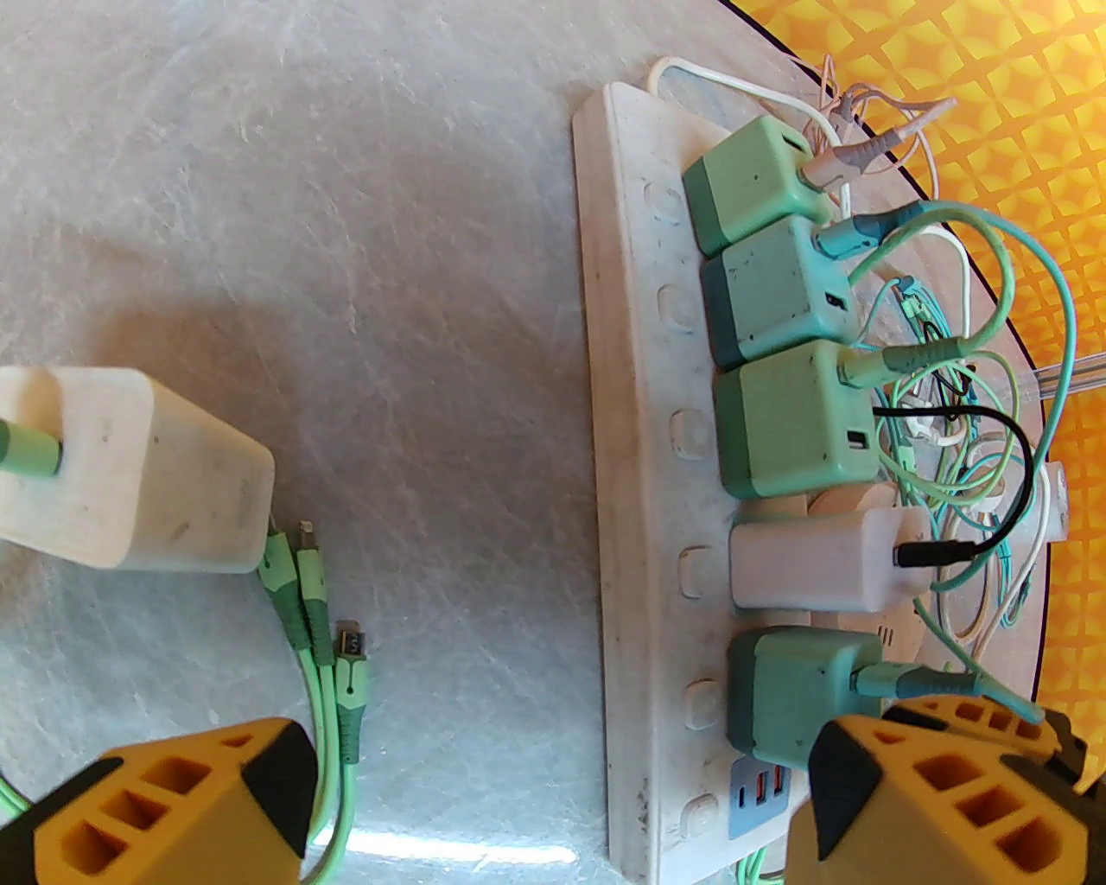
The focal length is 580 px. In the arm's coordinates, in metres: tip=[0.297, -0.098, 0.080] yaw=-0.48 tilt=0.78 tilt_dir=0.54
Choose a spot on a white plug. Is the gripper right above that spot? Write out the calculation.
White plug: at (821, 562)
Going straight down, the gripper lands at: (397, 662)
Error right in the picture ≈ 0.097 m
Error up in the picture ≈ 0.027 m
Picture right, in the arm's axes = (cos(yaw), sin(yaw)) = (cos(-0.48), sin(-0.48)) = (0.887, -0.462)
Picture up, in the arm's axes = (-sin(yaw), cos(yaw)) = (0.462, 0.887)
Move = error right × picture right + error up × picture up = 0.097 × (0.887, -0.462) + 0.027 × (0.462, 0.887) = (0.099, -0.021) m
Goal = tip + move = (0.297, -0.098) + (0.099, -0.021) = (0.396, -0.119) m
Distance to move = √(0.099² + (-0.021)²) = 0.101 m
Lined up (within 0.02 m)? 0.101 ≥ 0.02, so no
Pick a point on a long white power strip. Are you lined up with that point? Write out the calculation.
Long white power strip: at (625, 484)
Going straight down, the gripper lands at: (397, 662)
Error right in the picture ≈ 0.063 m
Error up in the picture ≈ 0.053 m
Picture right, in the arm's axes = (cos(yaw), sin(yaw)) = (cos(-0.48), sin(-0.48)) = (0.887, -0.462)
Picture up, in the arm's axes = (-sin(yaw), cos(yaw)) = (0.462, 0.887)
Move = error right × picture right + error up × picture up = 0.063 × (0.887, -0.462) + 0.053 × (0.462, 0.887) = (0.080, 0.018) m
Goal = tip + move = (0.297, -0.098) + (0.080, 0.018) = (0.377, -0.080) m
Distance to move = √(0.080² + 0.018²) = 0.082 m
Lined up (within 0.02 m)? 0.082 ≥ 0.02, so no
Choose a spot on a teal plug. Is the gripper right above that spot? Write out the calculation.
Teal plug: at (795, 690)
Going straight down, the gripper lands at: (397, 662)
Error right in the picture ≈ 0.095 m
Error up in the picture ≈ -0.011 m
Picture right, in the arm's axes = (cos(yaw), sin(yaw)) = (cos(-0.48), sin(-0.48)) = (0.887, -0.462)
Picture up, in the arm's axes = (-sin(yaw), cos(yaw)) = (0.462, 0.887)
Move = error right × picture right + error up × picture up = 0.095 × (0.887, -0.462) + (-0.011) × (0.462, 0.887) = (0.079, -0.054) m
Goal = tip + move = (0.297, -0.098) + (0.079, -0.054) = (0.376, -0.152) m
Distance to move = √(0.079² + (-0.054)²) = 0.096 m
Lined up (within 0.02 m)? 0.096 ≥ 0.02, so no
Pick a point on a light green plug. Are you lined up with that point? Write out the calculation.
Light green plug: at (750, 185)
Going straight down, the gripper lands at: (397, 662)
Error right in the picture ≈ 0.094 m
Error up in the picture ≈ 0.153 m
Picture right, in the arm's axes = (cos(yaw), sin(yaw)) = (cos(-0.48), sin(-0.48)) = (0.887, -0.462)
Picture up, in the arm's axes = (-sin(yaw), cos(yaw)) = (0.462, 0.887)
Move = error right × picture right + error up × picture up = 0.094 × (0.887, -0.462) + 0.153 × (0.462, 0.887) = (0.154, 0.092) m
Goal = tip + move = (0.297, -0.098) + (0.154, 0.092) = (0.451, -0.006) m
Distance to move = √(0.154² + 0.092²) = 0.179 m
Lined up (within 0.02 m)? 0.179 ≥ 0.02, so no
